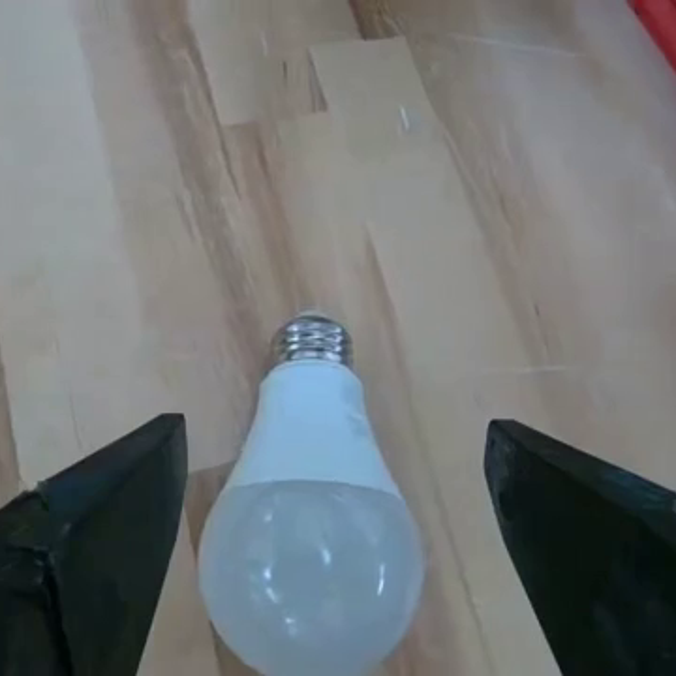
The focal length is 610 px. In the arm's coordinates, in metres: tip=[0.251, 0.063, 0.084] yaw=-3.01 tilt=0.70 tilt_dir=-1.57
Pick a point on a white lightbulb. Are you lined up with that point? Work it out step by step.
White lightbulb: pixel (312, 507)
Spot straight below the gripper: (310, 478)
Error right in the image ≈ 0.000 m
Error up in the image ≈ -0.007 m
Image right, in the arm's axes = (cos(yaw), sin(yaw)) = (cos(-3.01), sin(-3.01)) = (-0.991, -0.131)
Image up, in the arm's axes = (-sin(yaw), cos(yaw)) = (0.131, -0.991)
Move = error right × image right + error up × image up = 0.000 × (-0.991, -0.131) + (-0.007) × (0.131, -0.991) = (-0.001, 0.007) m
Goal = tip + move = (0.251, 0.063) + (-0.001, 0.007) = (0.250, 0.070) m
Length of the move = √((-0.001)² + 0.007²) = 0.007 m
Lined up (within 0.02 m)? 0.007 < 0.02, so yes
